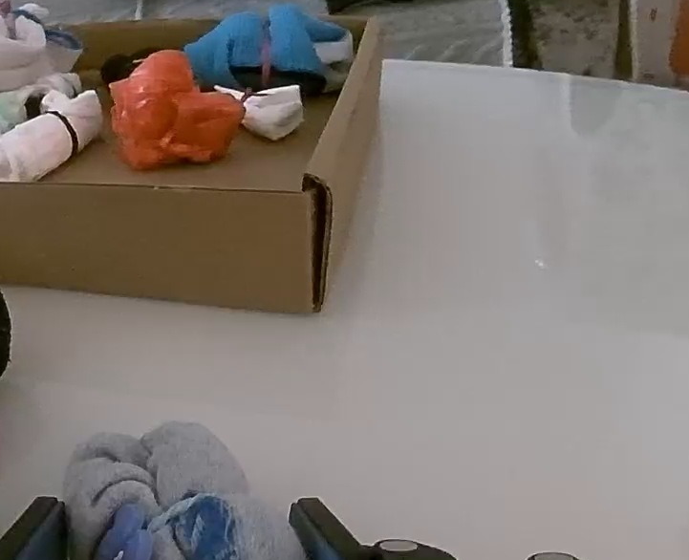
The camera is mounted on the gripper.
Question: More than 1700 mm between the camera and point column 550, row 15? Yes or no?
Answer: No

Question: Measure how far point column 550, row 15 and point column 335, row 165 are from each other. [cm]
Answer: 96.6 cm

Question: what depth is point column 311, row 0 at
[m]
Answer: 1.048 m

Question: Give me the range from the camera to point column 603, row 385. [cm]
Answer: 21.3 cm

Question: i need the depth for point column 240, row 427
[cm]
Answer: 19.4 cm

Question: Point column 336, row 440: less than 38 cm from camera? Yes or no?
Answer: Yes

